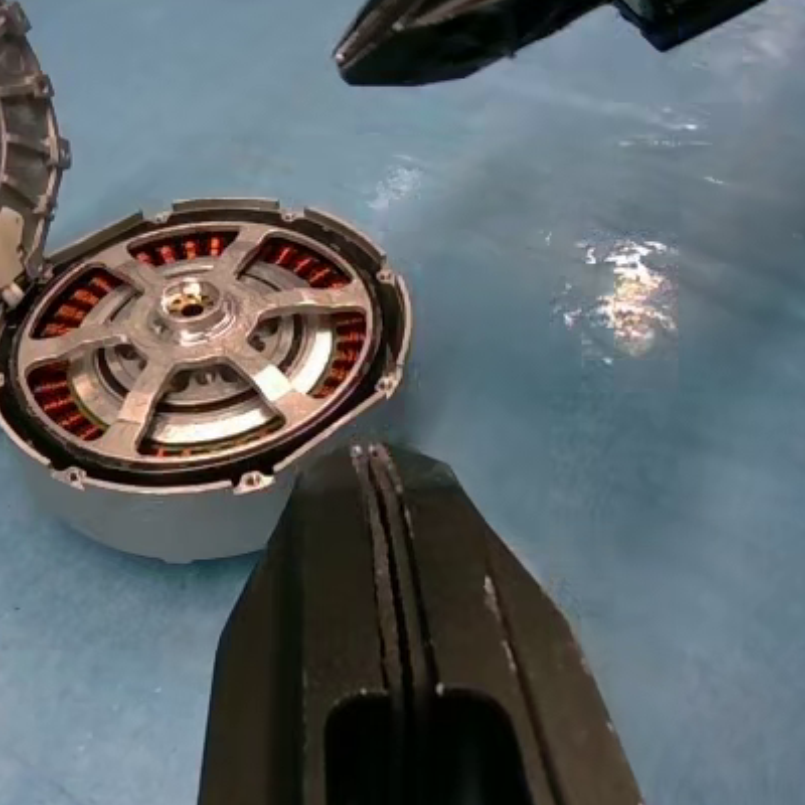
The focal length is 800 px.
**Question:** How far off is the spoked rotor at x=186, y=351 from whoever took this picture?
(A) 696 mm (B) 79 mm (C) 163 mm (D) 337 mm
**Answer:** C

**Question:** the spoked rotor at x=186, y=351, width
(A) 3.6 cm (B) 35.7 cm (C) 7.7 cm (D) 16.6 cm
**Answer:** C

